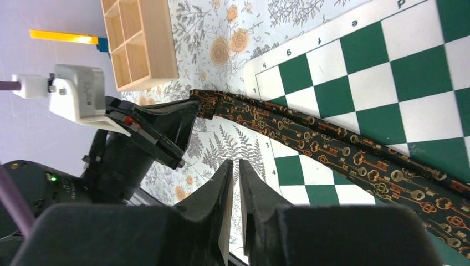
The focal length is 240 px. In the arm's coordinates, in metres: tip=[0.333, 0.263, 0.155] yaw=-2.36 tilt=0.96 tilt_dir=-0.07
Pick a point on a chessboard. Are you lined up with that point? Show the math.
Chessboard: at (371, 73)
Going straight down, the gripper lands at: (332, 131)
Gap right in the image ≈ 0.031 m
Gap up in the image ≈ 0.058 m
Image right, in the arm's axes = (cos(yaw), sin(yaw)) = (cos(-2.36), sin(-2.36)) = (-0.710, -0.704)
Image up, in the arm's axes = (-sin(yaw), cos(yaw)) = (0.704, -0.710)
Move = gap right * image right + gap up * image up = 0.031 * (-0.710, -0.704) + 0.058 * (0.704, -0.710) = (0.019, -0.063) m
Target = tip + move = (0.333, 0.263) + (0.019, -0.063) = (0.352, 0.200) m
Distance to move = sqrt(0.019^2 + (-0.063)^2) = 0.066 m
Lined up (within 0.02 m)? 0.066 >= 0.02, so no
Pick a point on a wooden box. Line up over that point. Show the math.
Wooden box: at (134, 25)
Going straight down, the gripper lands at: (332, 131)
Gap right in the image ≈ -0.364 m
Gap up in the image ≈ 0.158 m
Image right, in the arm's axes = (cos(yaw), sin(yaw)) = (cos(-2.36), sin(-2.36)) = (-0.710, -0.704)
Image up, in the arm's axes = (-sin(yaw), cos(yaw)) = (0.704, -0.710)
Move = gap right * image right + gap up * image up = -0.364 * (-0.710, -0.704) + 0.158 * (0.704, -0.710) = (0.370, 0.144) m
Target = tip + move = (0.333, 0.263) + (0.370, 0.144) = (0.703, 0.407) m
Distance to move = sqrt(0.370^2 + 0.144^2) = 0.397 m
Already lined up (within 0.02 m)? 0.397 >= 0.02, so no
